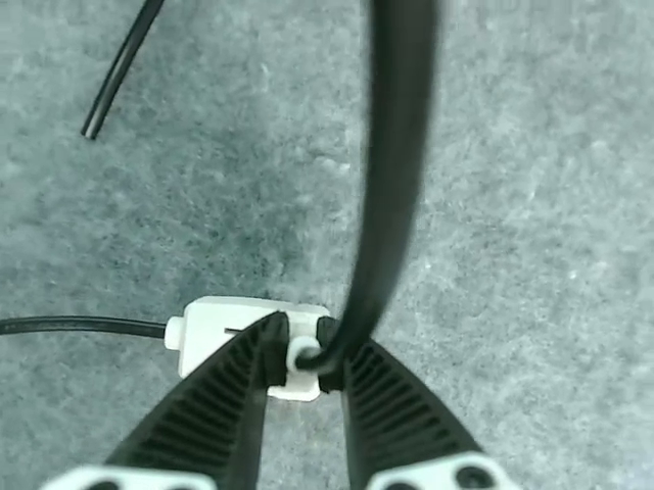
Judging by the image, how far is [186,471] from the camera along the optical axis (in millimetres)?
79

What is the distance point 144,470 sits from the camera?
77mm

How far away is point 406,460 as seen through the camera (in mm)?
85

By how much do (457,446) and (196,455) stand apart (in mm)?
47

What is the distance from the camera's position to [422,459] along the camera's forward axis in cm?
8.4

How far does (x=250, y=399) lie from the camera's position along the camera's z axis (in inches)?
3.83

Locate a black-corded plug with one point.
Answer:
[304, 357]

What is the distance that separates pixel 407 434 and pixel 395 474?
10mm

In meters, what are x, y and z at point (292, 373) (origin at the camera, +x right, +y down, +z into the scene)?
(-0.012, 0.033, 0.118)

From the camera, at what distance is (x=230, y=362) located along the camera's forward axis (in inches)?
4.09

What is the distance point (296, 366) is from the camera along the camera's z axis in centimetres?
11.7

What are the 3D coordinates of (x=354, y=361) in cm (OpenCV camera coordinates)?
(0.3, 2.8, 10.9)

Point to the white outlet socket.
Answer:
[220,331]

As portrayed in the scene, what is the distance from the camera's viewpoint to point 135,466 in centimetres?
7.8
